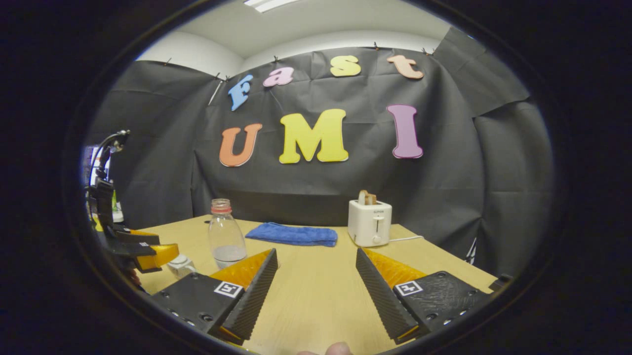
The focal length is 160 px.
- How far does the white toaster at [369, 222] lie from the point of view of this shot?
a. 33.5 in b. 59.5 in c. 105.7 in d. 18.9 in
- d.
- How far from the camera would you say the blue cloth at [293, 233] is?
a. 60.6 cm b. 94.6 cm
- a.
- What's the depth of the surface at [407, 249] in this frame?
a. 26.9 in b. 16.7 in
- b.
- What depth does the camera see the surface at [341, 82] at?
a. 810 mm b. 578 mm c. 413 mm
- a.
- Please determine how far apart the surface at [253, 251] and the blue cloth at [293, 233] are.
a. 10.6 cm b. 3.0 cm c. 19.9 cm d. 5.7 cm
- c.
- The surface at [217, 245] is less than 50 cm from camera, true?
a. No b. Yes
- b.
